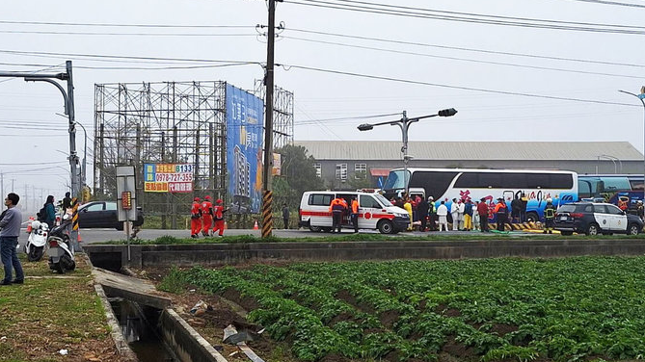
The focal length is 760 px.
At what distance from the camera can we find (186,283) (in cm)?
1907

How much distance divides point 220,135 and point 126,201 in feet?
79.0

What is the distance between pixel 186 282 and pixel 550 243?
14.2 metres

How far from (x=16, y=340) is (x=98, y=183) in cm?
4040

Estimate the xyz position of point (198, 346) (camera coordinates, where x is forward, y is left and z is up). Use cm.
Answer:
(1063, 173, -230)

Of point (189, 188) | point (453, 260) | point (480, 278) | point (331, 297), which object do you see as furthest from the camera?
point (189, 188)

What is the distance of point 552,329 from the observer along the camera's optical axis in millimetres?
10271

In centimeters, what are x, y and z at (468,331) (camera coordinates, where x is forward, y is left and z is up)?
(1043, -201, -208)

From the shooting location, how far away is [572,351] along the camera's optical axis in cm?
917

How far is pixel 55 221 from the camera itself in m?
23.3

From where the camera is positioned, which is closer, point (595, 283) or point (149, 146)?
point (595, 283)

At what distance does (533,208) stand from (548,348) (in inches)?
1452

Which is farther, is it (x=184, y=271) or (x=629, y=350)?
(x=184, y=271)

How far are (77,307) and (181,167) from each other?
30.1m

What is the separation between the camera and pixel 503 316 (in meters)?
11.2

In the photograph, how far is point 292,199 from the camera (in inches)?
2424

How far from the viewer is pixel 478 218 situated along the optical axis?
42972mm

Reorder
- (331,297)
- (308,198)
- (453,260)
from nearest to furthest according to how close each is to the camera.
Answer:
(331,297) < (453,260) < (308,198)

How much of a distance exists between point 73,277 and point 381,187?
3651 cm

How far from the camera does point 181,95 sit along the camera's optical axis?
46468 millimetres

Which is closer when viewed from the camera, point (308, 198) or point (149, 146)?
point (308, 198)

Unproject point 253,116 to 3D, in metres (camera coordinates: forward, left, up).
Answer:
(49.60, 4.50, 4.16)

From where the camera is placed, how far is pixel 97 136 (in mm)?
47084
